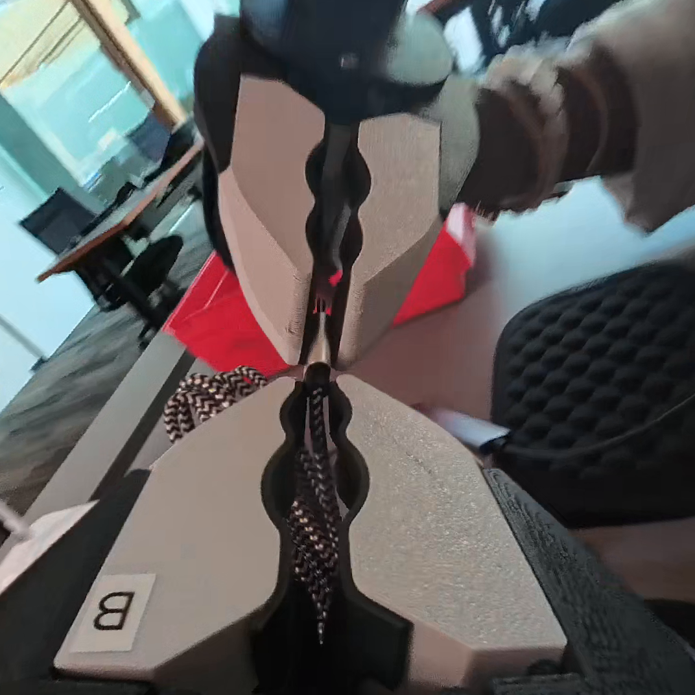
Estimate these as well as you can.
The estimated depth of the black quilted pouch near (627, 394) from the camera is 0.277 metres.
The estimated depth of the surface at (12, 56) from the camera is 5.045 metres.
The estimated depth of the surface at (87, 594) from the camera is 0.066 metres.
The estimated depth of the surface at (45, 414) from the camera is 3.633 metres.
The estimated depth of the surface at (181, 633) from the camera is 0.061 metres.
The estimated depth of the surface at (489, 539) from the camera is 0.078 metres.
